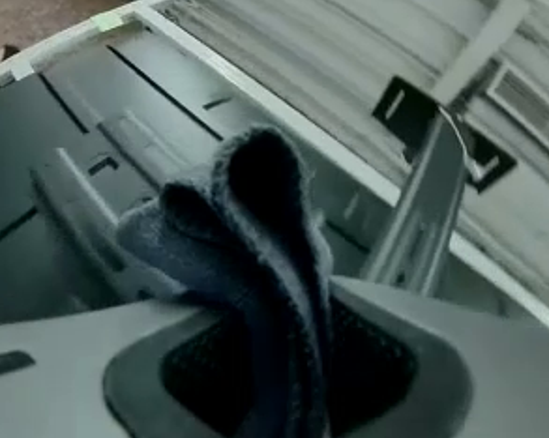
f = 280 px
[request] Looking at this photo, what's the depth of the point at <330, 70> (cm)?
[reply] 163.3 cm or so.
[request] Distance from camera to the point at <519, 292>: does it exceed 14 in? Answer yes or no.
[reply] Yes
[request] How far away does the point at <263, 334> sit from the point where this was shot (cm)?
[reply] The point at <263, 334> sits about 9.0 cm away.
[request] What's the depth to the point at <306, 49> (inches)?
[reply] Looks like 63.8 in.
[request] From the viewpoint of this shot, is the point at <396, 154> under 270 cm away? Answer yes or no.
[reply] Yes
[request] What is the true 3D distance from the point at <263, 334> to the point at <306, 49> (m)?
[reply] Straight line: 1.920 m.
